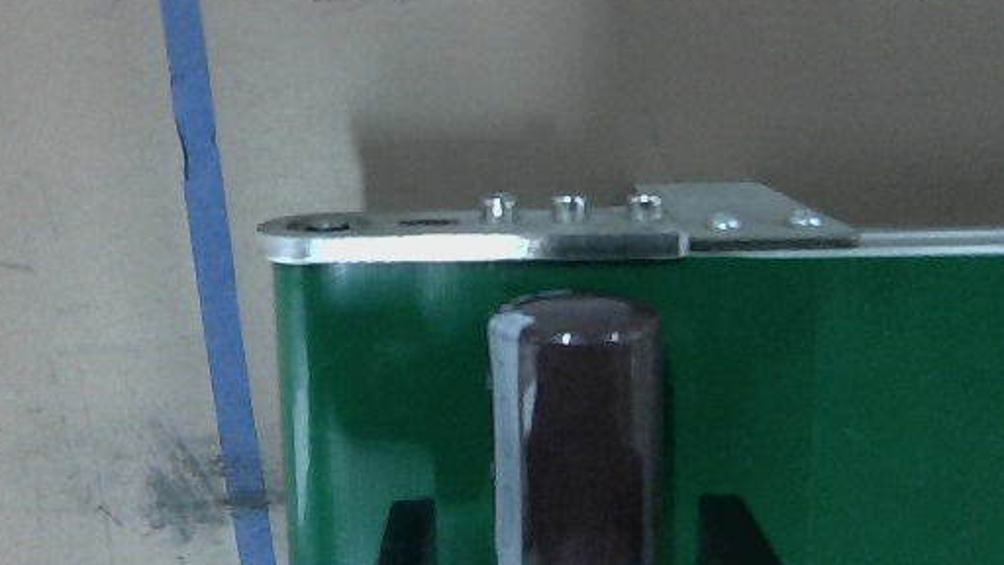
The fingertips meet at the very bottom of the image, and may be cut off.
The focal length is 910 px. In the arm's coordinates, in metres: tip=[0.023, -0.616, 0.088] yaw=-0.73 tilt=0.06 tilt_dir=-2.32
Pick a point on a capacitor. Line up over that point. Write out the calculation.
Capacitor: pixel (577, 358)
Where the gripper would land: (562, 539)
Gap right in the picture ≈ 0.003 m
Gap up in the picture ≈ 0.034 m
Picture right, in the arm's axes = (cos(yaw), sin(yaw)) = (cos(-0.73), sin(-0.73)) = (0.745, -0.667)
Picture up, in the arm's axes = (-sin(yaw), cos(yaw)) = (0.667, 0.745)
Move = gap right × picture right + gap up × picture up = 0.003 × (0.745, -0.667) + 0.034 × (0.667, 0.745) = (0.025, 0.023) m
New position = tip + move = (0.023, -0.616) + (0.025, 0.023) = (0.048, -0.593) m
Distance to move = √(0.025² + 0.023²) = 0.034 m
Lined up to begin with (within 0.02 m)? 0.034 ≥ 0.02, so no
